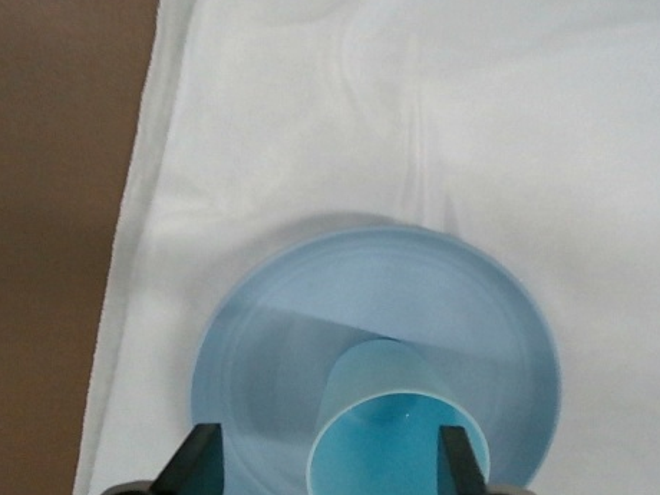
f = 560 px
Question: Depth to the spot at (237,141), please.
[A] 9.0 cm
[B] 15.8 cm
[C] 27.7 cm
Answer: C

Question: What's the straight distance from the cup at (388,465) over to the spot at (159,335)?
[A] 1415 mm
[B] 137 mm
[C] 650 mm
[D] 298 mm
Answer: B

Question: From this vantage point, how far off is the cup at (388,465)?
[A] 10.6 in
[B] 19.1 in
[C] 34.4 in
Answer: A

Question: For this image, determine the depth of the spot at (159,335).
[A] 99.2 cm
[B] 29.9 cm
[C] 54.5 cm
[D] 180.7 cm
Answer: B

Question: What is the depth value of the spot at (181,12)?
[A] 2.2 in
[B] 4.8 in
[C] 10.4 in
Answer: C

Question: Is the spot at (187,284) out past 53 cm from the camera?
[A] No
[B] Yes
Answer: A

